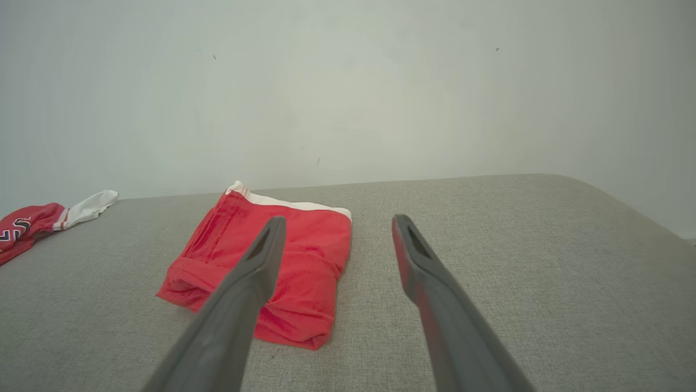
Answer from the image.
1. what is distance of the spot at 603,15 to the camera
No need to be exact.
46 cm
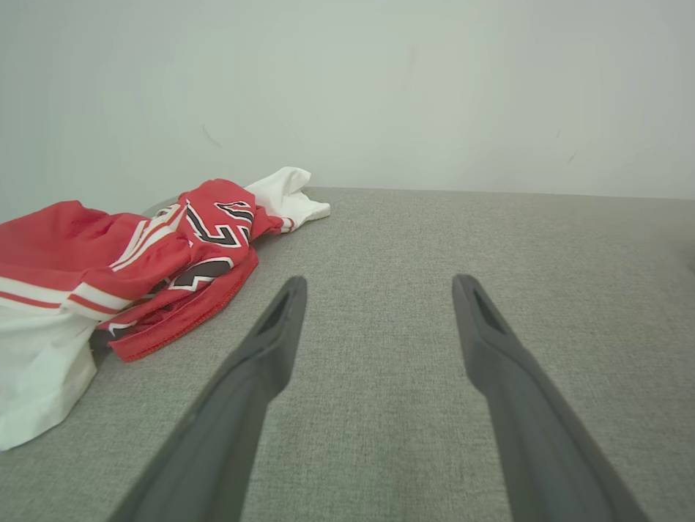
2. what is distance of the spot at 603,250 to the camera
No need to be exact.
28 cm
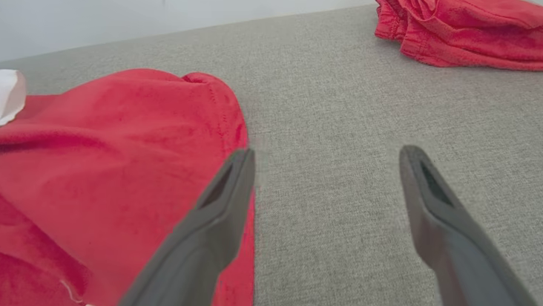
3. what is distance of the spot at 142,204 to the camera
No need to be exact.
19 cm
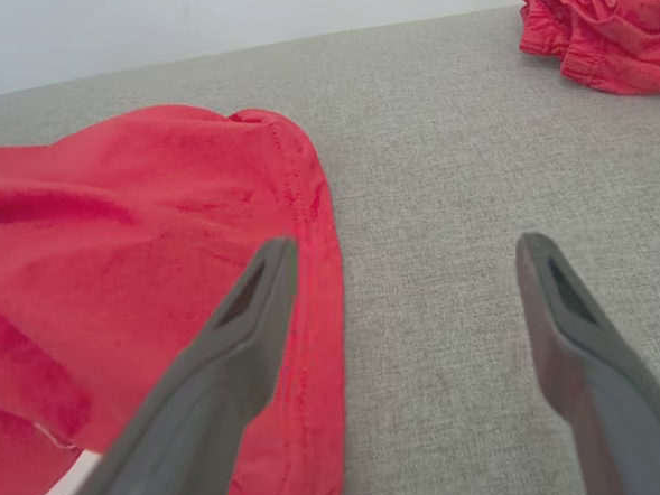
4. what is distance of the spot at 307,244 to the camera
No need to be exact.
22 cm
